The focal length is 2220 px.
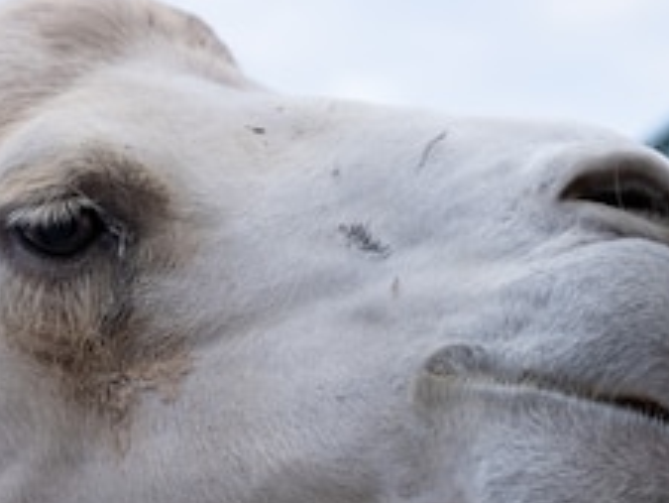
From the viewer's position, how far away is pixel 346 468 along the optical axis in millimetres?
2124

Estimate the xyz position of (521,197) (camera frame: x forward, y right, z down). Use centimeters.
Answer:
(202, 17, -5)

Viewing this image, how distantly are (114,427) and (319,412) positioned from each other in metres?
0.27

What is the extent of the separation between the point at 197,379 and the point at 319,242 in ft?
0.63

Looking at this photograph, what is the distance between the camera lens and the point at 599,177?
196 cm

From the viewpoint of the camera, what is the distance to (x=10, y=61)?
2.61 m

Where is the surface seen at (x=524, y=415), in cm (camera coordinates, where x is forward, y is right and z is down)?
(194, 17, 14)

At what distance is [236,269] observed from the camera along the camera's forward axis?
227 centimetres

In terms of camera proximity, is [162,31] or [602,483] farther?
[162,31]

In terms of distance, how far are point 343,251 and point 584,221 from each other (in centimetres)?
33

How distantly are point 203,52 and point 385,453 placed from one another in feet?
2.54

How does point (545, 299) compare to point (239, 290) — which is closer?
point (545, 299)

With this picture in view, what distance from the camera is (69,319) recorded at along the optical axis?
233cm

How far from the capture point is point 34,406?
2354 mm

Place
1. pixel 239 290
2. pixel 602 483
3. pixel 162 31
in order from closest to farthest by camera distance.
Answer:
pixel 602 483, pixel 239 290, pixel 162 31

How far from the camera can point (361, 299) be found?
2.15m

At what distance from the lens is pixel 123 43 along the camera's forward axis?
2665mm

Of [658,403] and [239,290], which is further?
[239,290]

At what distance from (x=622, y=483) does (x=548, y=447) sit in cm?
7

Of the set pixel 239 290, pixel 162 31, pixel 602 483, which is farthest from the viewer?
pixel 162 31

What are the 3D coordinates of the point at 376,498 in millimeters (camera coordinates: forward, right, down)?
(2118, 40, 236)

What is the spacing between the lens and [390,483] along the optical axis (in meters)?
2.10

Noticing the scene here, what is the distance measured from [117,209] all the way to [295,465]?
0.36m
